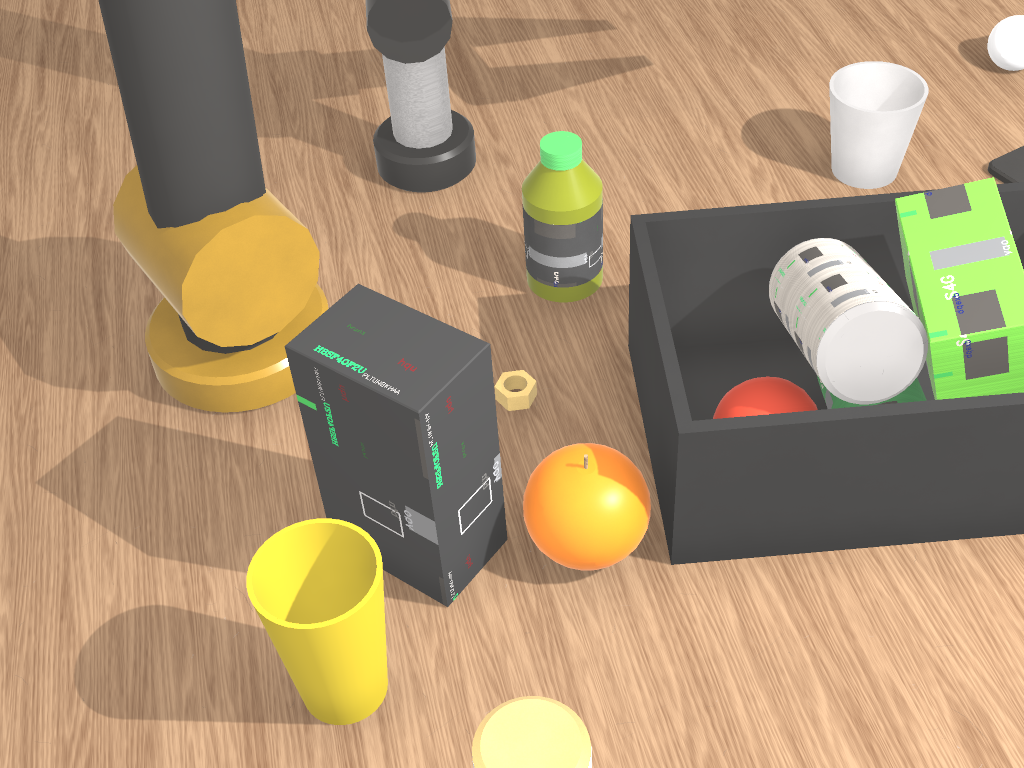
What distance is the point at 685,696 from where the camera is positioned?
727mm

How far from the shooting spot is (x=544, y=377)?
916 millimetres

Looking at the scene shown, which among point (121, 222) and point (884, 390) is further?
point (121, 222)

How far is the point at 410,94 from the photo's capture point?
1.03m

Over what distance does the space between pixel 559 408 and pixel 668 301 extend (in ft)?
0.35

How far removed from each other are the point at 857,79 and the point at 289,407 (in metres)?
0.54

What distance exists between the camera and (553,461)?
0.77m

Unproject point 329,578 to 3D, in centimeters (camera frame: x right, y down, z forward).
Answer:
(-10.2, 10.9, 71.6)

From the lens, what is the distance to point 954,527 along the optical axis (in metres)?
0.79

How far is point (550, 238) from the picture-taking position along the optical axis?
931 mm

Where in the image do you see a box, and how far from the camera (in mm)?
(965, 288), 745 mm

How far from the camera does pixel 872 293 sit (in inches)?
29.32

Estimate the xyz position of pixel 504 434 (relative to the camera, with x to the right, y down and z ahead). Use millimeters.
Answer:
(-5, 35, 879)

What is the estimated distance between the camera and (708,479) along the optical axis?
738 mm

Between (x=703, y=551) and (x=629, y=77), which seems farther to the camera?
(x=629, y=77)

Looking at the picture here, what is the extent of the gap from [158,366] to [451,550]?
0.931ft

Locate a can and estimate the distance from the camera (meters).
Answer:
[847,321], 0.733 meters

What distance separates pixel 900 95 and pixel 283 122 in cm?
54.3

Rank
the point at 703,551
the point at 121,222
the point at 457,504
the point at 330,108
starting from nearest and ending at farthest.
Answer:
the point at 457,504 → the point at 703,551 → the point at 121,222 → the point at 330,108
